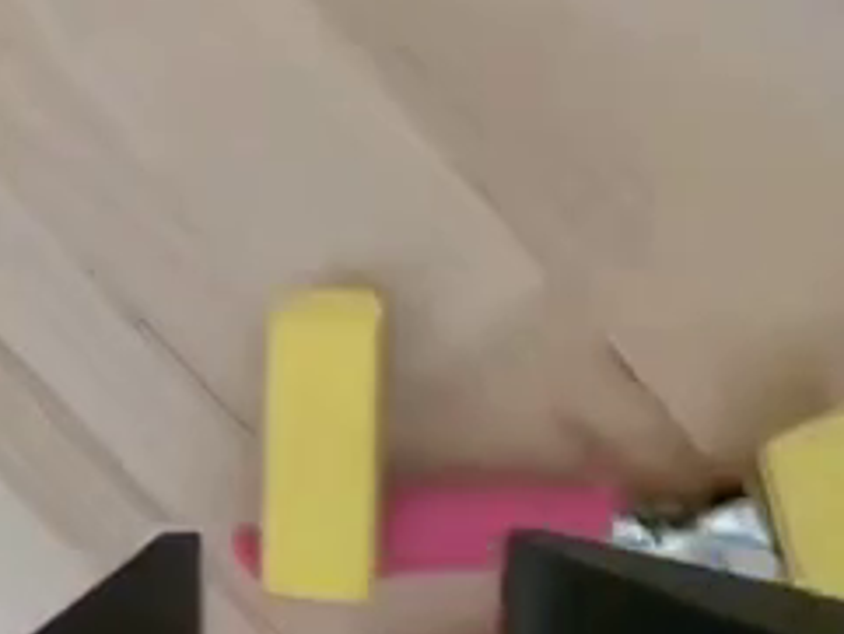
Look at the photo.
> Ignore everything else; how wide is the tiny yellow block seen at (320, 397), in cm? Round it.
2 centimetres
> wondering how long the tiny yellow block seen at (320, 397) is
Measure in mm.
59 millimetres
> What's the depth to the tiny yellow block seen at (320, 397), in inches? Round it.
8 inches
